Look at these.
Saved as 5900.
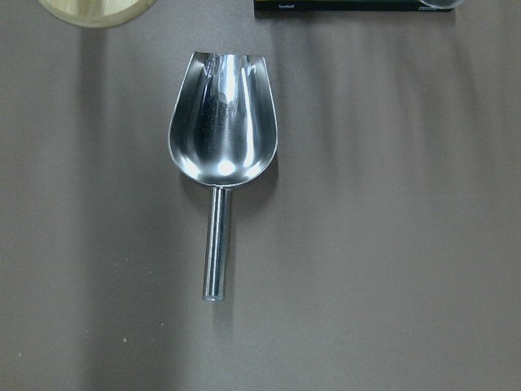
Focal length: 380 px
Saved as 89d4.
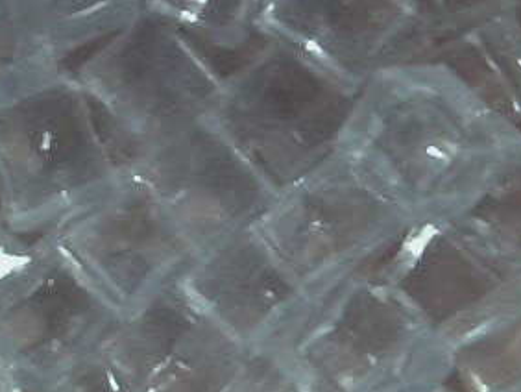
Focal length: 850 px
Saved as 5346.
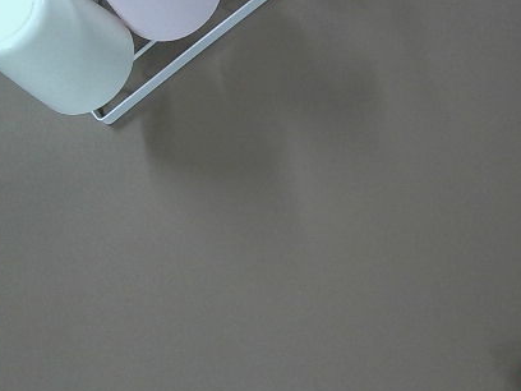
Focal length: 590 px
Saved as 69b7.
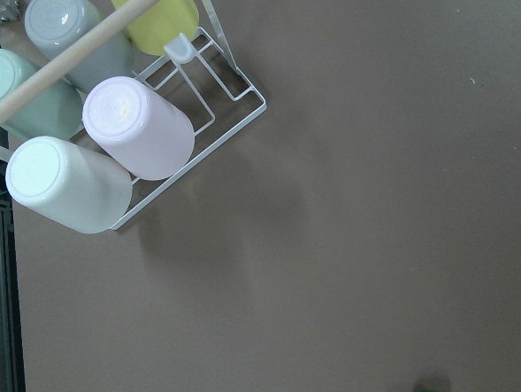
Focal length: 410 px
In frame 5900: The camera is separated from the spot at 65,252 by 36 cm.
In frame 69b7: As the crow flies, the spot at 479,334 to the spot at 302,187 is 22 cm.
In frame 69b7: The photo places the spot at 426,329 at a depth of 40 cm.
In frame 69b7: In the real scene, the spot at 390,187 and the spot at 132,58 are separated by 30 cm, point to point.
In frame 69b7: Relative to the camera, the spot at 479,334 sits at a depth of 40 cm.
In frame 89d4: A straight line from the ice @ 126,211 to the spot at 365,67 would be 5 cm long.
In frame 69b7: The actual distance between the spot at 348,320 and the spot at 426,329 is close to 7 cm.
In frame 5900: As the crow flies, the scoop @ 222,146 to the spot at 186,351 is 19 cm.
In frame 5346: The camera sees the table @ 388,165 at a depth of 44 cm.
